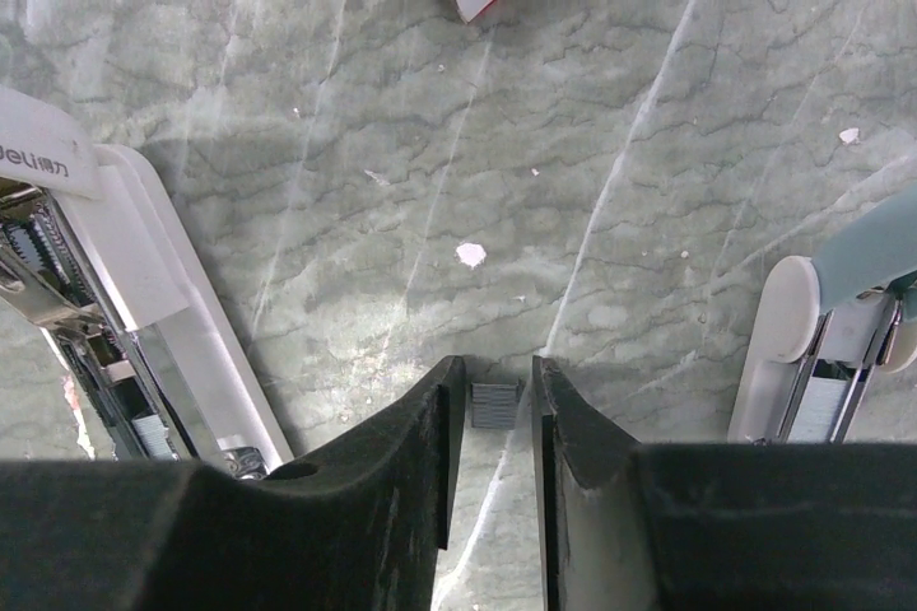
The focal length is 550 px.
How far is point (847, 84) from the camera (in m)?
0.131
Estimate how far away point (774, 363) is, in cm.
14.0
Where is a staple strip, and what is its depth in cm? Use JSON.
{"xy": [494, 404], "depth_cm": 15.5}
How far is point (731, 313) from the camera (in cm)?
14.7
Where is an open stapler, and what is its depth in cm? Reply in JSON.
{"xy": [159, 293], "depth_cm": 13.1}
